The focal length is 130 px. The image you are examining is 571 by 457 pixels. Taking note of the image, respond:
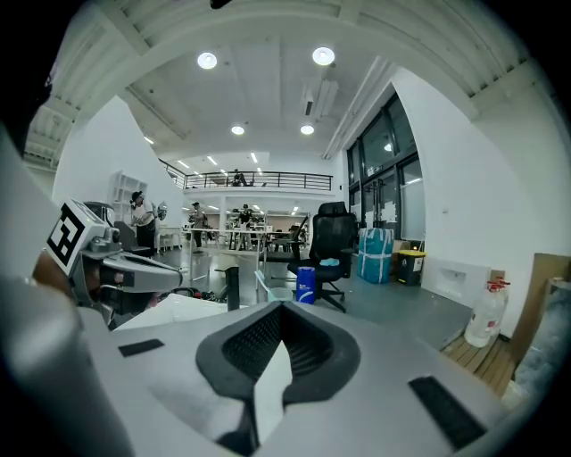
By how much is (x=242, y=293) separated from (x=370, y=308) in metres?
1.48

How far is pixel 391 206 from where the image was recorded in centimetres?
281.2

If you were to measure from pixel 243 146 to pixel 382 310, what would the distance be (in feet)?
23.92

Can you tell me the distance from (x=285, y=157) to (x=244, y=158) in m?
2.08

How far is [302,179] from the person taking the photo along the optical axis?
5848mm

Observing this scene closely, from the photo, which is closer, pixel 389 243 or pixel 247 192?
pixel 389 243

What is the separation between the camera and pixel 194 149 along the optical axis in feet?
17.80

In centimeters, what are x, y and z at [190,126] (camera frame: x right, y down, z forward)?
(-401.1, -451.3, 406.1)

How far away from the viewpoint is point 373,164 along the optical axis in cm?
348.3

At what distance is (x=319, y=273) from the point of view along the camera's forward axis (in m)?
1.04

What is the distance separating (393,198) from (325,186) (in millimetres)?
3529

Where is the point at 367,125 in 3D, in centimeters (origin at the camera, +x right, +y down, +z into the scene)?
(262.3, -350.9, 328.4)

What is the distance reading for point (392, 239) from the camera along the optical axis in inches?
70.46

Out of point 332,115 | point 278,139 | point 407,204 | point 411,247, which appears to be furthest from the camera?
point 278,139

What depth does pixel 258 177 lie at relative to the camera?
5870 mm

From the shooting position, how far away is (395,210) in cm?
264.4

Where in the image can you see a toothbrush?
[260, 283]

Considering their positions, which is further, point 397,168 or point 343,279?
point 397,168
